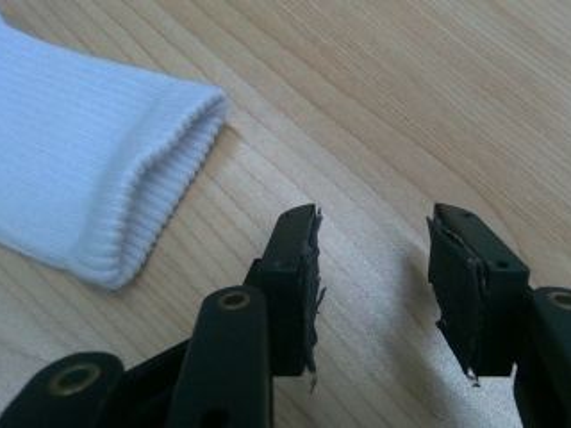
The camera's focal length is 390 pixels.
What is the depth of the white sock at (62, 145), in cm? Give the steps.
True span ≈ 7.0 cm
Opposite edges: (22, 252), (94, 60)
Apparent span = sqrt((94 - 22)^2 + (252 - 60)^2) = 205 px
Distance from the camera = focal length * true span / apparent span = 390 * 7.0 / 205 = 13.3 cm
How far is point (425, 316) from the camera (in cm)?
11.5
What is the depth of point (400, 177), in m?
0.13
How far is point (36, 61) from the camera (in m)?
0.14
